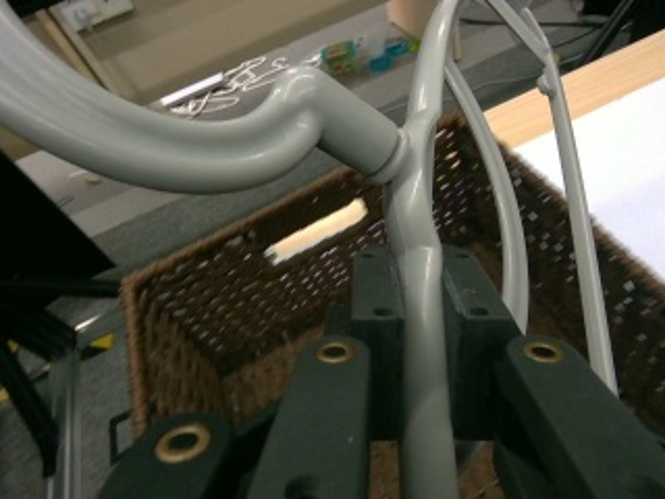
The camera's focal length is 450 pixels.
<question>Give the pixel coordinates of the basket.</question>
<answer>(246, 312)</answer>
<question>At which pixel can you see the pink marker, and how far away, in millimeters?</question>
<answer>I can't tell, because I don't see any pink marker.</answer>
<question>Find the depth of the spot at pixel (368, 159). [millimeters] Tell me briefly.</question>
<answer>It's roughly 92 mm from the lens.</answer>
